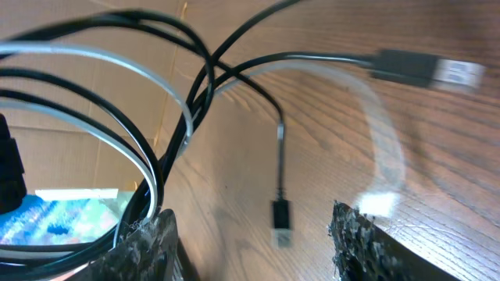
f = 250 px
From the current fingertip position, the small plug at 282,234 is reached by moving 4.6 cm to the right, 18.9 cm down and 18.7 cm forward.
